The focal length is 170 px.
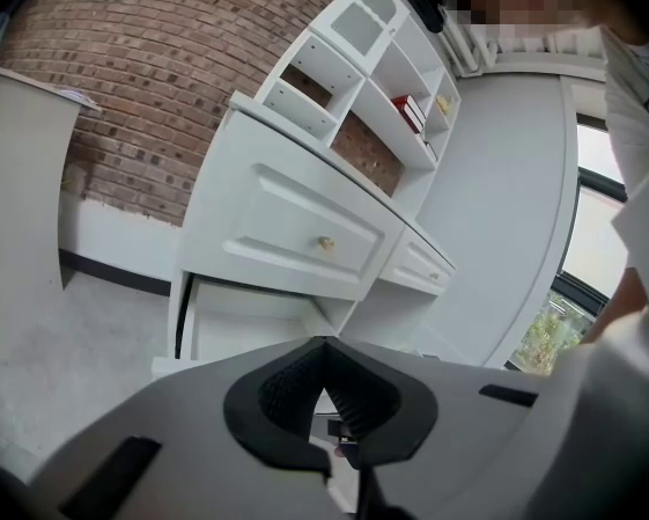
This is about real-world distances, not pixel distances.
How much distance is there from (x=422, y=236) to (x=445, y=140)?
0.964 meters

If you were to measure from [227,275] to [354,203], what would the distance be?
230 mm

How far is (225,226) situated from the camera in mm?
205

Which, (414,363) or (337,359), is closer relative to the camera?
(414,363)

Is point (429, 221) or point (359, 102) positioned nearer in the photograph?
point (359, 102)

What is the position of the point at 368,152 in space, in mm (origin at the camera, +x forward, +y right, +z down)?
(973, 280, -677)

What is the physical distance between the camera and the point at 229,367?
69 millimetres

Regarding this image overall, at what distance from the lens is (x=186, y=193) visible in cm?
63.0

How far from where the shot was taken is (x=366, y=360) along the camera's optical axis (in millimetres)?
79

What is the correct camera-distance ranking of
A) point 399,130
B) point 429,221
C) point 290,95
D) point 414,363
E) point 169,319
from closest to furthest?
1. point 414,363
2. point 169,319
3. point 290,95
4. point 399,130
5. point 429,221

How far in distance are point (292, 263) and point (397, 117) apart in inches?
33.96

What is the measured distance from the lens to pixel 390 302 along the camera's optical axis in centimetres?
90.6

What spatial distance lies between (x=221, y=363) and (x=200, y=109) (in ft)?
3.079

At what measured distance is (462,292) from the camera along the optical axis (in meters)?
0.778

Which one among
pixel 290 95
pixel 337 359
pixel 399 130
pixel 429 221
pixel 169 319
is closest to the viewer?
pixel 337 359

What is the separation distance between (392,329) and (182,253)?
98.4 cm

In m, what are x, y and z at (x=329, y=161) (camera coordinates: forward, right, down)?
(0.230, 0.007, -0.142)

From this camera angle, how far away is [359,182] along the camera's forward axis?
0.266m

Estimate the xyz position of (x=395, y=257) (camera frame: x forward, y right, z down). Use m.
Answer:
(0.410, 0.172, -0.005)

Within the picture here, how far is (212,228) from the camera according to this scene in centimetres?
19.7

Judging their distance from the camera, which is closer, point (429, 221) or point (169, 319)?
point (169, 319)

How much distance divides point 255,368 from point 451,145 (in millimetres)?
1695

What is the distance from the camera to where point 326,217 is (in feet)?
0.892
